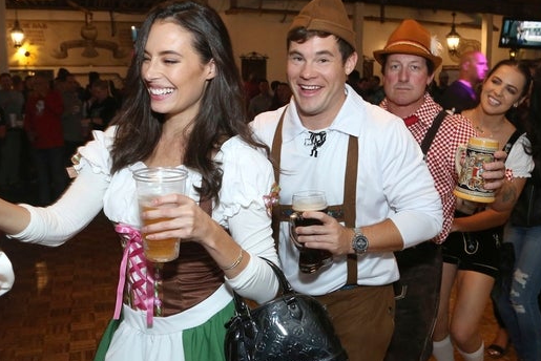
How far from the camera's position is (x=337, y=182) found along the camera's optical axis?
2.15 m

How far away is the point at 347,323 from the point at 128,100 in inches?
41.7

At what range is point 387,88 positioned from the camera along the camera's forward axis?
288 cm

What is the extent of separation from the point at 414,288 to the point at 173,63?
1.53m

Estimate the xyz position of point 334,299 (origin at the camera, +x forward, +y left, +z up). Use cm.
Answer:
(220, -23, -42)

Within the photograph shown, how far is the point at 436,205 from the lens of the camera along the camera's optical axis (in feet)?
7.05

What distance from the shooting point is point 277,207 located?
2204 mm

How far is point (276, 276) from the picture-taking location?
1589mm

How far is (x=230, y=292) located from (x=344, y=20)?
108 cm

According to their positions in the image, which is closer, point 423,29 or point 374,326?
point 374,326

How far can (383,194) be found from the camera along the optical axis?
2188 millimetres

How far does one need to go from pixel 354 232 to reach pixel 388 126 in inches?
17.3

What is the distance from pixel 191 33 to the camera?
1.70 m

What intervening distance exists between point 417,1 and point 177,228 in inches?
510

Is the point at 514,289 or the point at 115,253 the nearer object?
the point at 514,289

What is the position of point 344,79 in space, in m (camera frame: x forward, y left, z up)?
(2.24, -0.26, 0.36)

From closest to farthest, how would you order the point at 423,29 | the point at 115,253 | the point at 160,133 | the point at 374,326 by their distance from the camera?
the point at 160,133 < the point at 374,326 < the point at 423,29 < the point at 115,253

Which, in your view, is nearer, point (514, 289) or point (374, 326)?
point (374, 326)

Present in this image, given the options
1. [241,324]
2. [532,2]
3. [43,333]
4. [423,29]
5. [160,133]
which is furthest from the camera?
[532,2]

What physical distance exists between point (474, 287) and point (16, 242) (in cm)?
519

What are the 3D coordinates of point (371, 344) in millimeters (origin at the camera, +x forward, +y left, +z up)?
(2209, -356, -580)

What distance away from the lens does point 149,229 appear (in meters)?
1.35

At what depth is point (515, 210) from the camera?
3.44 m
